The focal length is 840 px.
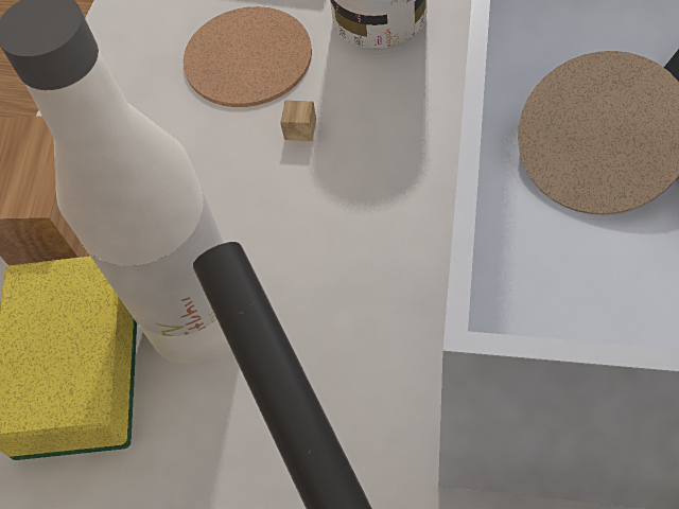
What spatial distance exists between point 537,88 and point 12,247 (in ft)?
1.071

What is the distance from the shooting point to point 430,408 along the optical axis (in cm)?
44.7

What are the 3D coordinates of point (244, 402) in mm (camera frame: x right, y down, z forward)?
(-52, 81, 459)

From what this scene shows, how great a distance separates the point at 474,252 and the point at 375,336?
0.077m

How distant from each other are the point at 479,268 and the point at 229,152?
180 mm

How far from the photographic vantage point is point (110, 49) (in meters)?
0.603

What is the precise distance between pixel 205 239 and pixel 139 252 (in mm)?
38

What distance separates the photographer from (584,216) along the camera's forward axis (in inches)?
19.45

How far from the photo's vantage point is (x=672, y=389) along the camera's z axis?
0.283 metres

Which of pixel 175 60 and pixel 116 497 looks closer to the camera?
pixel 116 497

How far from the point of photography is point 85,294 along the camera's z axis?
0.458 m

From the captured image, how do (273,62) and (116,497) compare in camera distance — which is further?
(273,62)

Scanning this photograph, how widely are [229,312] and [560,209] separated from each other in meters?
0.247

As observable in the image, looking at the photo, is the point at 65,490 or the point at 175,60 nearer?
the point at 65,490

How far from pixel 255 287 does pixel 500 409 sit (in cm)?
10.6

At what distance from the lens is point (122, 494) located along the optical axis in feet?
1.441

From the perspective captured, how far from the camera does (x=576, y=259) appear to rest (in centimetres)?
48.1

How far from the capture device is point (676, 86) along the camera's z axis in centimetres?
48.7

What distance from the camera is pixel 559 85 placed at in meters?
0.508

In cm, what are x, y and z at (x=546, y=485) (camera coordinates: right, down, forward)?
(9.8, 10.9, 40.0)

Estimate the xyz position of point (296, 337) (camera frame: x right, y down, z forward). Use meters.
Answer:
(-0.024, 0.047, 0.475)

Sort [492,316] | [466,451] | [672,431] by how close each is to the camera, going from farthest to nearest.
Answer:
[492,316], [466,451], [672,431]

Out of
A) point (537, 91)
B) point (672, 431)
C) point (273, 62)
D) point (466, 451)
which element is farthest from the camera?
point (273, 62)
